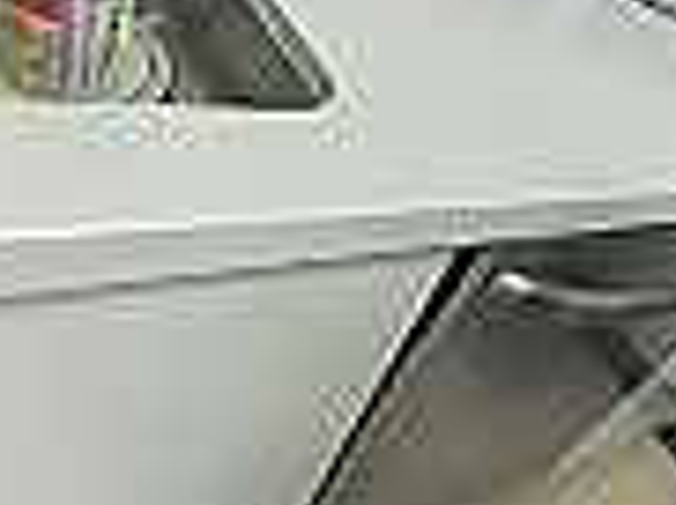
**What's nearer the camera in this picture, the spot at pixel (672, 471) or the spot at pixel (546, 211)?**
The spot at pixel (546, 211).

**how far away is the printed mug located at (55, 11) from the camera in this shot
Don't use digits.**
Five hundred thirty-eight millimetres.

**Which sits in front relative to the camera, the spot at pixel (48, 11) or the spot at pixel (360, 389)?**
The spot at pixel (48, 11).

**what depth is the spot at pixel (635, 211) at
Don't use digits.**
Five hundred sixty millimetres.

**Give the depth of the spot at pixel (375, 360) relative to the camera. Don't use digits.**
Six hundred nineteen millimetres.

